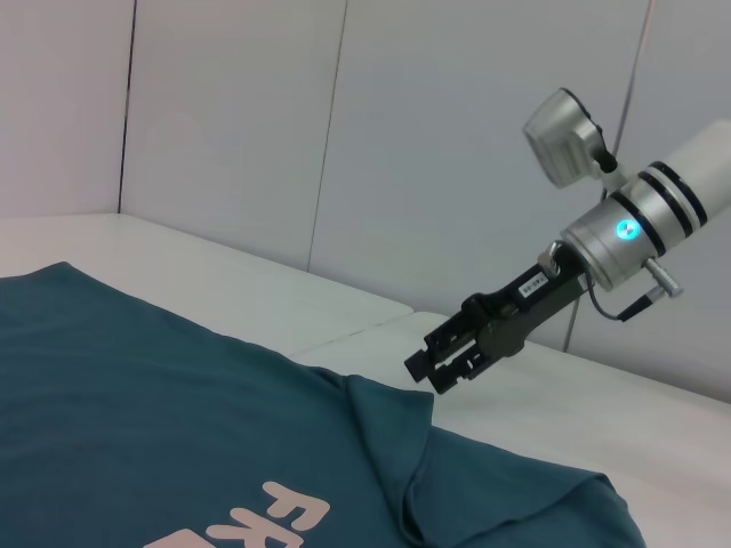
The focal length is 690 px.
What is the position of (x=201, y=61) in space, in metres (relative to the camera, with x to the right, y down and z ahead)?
(-0.243, -0.338, 1.087)

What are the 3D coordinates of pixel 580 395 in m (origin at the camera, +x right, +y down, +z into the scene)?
(0.228, 0.120, 0.717)

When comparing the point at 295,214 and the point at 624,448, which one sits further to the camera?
the point at 295,214

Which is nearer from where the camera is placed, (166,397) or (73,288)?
(166,397)

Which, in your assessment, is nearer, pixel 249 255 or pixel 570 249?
pixel 570 249

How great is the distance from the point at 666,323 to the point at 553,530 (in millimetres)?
438

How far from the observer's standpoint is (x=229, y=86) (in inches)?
42.08

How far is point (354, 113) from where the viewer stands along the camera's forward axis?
97.2 centimetres

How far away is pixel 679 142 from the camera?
2.550 ft

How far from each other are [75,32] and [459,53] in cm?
58.0

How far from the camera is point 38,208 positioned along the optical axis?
107.5 centimetres

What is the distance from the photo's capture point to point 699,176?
50.9cm

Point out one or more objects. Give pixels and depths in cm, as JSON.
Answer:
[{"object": "cloth", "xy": [138, 389], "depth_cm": 54.9}, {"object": "pale wall", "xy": [230, 137], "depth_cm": 108.1}]

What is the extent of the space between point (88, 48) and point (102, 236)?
0.300 meters

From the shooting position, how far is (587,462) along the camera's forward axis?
56.8cm

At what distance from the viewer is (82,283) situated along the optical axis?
0.770 m

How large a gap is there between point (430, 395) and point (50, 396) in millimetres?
302

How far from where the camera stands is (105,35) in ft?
3.600
